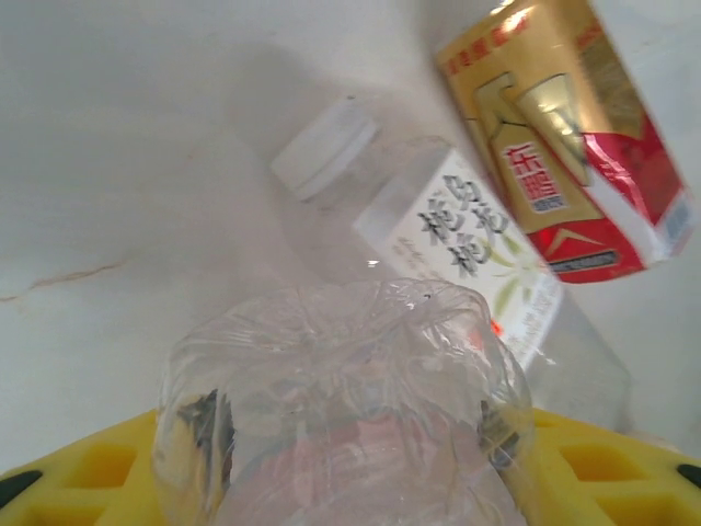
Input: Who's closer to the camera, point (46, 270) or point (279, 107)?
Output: point (46, 270)
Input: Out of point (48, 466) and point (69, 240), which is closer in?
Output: point (48, 466)
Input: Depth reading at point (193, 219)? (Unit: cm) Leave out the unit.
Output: 16.3
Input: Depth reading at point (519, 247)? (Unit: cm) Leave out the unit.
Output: 17.5
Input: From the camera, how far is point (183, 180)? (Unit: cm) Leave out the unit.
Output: 16.2
